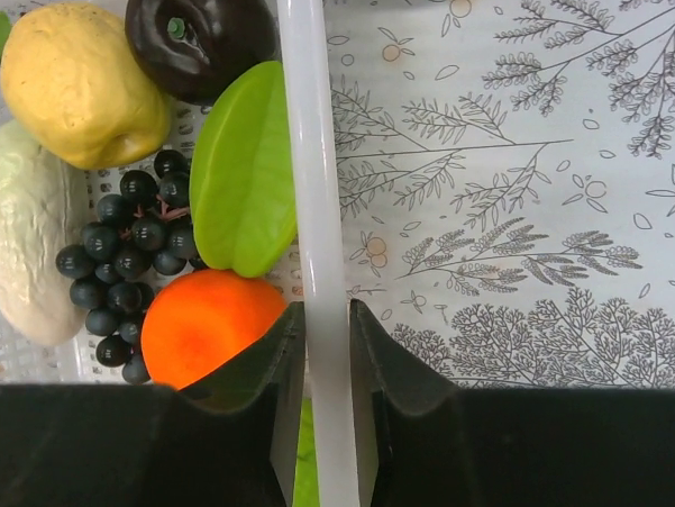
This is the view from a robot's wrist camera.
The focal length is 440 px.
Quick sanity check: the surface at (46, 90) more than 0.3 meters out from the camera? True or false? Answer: False.
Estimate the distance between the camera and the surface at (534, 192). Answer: The surface at (534, 192) sits about 0.209 meters away.
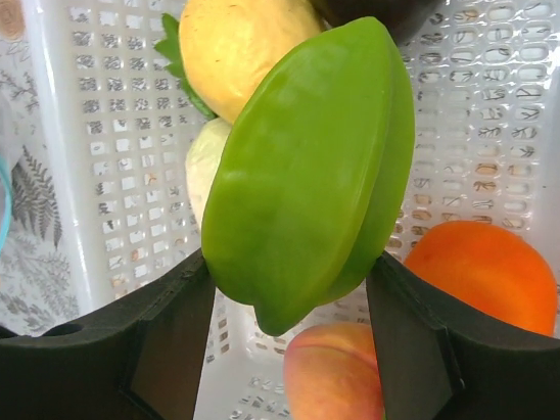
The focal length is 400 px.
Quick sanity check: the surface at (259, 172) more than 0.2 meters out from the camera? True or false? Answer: False.
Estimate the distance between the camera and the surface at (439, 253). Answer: The surface at (439, 253) sits about 0.180 meters away.
